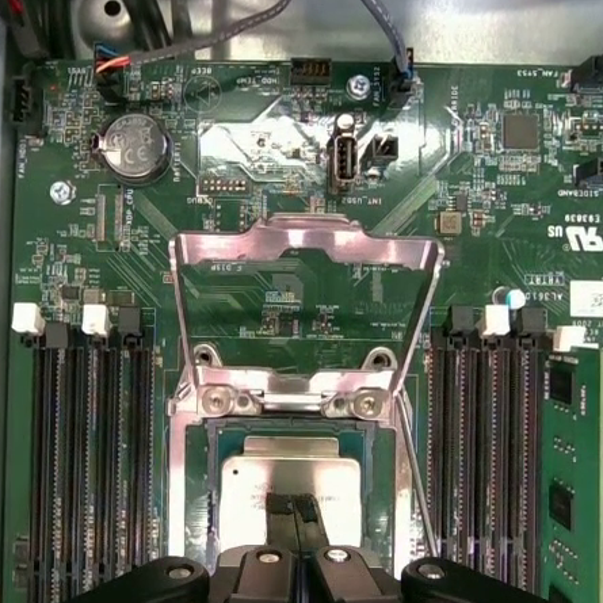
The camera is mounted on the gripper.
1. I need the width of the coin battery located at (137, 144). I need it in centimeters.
2.2 cm
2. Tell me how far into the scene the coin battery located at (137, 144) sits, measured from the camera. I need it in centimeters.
16.6 cm
